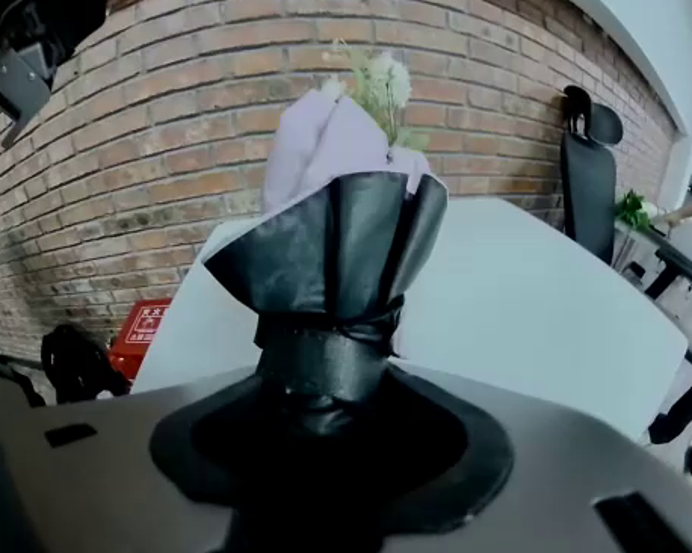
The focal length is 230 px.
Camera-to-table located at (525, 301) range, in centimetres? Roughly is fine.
28

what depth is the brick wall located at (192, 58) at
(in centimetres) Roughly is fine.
26

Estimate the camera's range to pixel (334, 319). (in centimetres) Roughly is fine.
8

